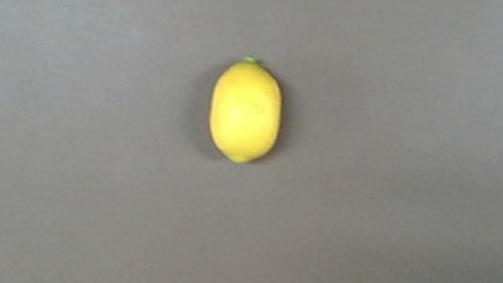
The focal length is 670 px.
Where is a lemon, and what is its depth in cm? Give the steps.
Position in the image: (247, 100)
Endpoints: (242, 161), (249, 58)
Size in pixels = √((249 - 242)² + (161 - 58)²) = 103 px
Actual size ≈ 9.0 cm
Distance = focal length · actual size / size in pixels = 670 · 9.0 / 103 = 58.5 cm
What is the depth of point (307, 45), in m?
0.622
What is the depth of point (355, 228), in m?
0.633
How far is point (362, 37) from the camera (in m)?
0.620
